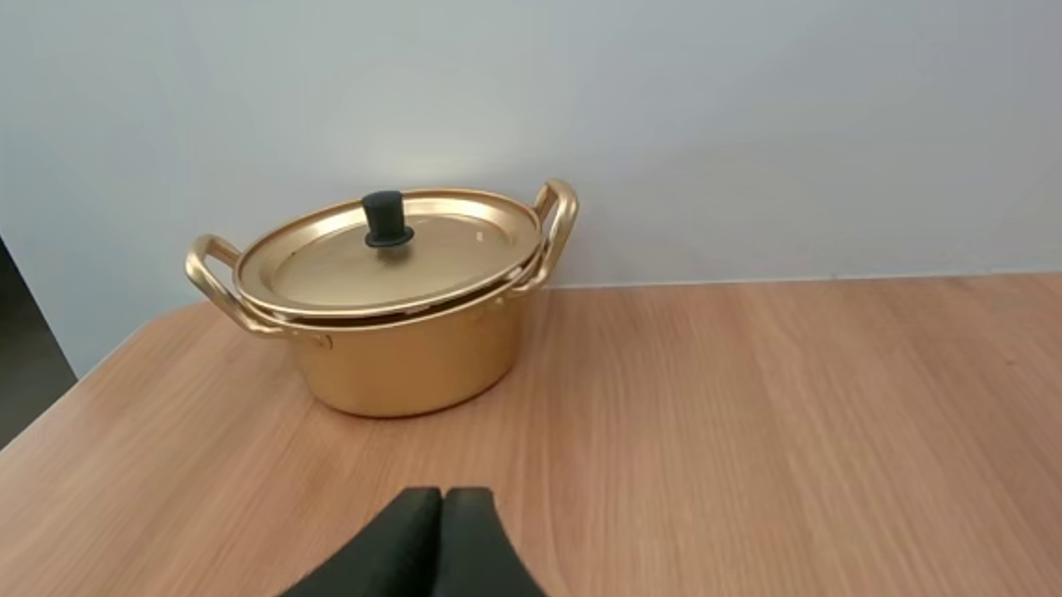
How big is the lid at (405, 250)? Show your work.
Real size: about 16.4 cm
Edges: (236, 272), (539, 234)
Size in the image = sqrt((539 - 236)^2 + (272 - 234)^2) = 305 px
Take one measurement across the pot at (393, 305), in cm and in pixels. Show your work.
Real size: about 11.9 cm
Edges: (378, 193), (395, 415)
Size in the image = sqrt((395 - 378)^2 + (415 - 193)^2) = 223 px
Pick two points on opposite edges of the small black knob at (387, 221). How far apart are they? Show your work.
Real size: about 3.0 cm
Edges: (385, 191), (390, 247)
Size in the image = sqrt((390 - 385)^2 + (247 - 191)^2) = 56 px
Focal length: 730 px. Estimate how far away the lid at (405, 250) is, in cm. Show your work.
Distance = focal length * real size / size in the image = 730 * 16.4 / 305 = 39.3 cm
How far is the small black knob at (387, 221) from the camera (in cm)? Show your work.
Distance = focal length * real size / size in the image = 730 * 3.0 / 56 = 39.1 cm
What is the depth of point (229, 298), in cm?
37.2
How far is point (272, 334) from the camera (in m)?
0.361
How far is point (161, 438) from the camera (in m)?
0.394
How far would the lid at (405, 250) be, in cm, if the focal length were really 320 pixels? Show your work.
Distance = focal length * real size / size in the image = 320 * 16.4 / 305 = 17.2 cm
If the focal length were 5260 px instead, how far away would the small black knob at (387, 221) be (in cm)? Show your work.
Distance = focal length * real size / size in the image = 5260 * 3.0 / 56 = 281.8 cm
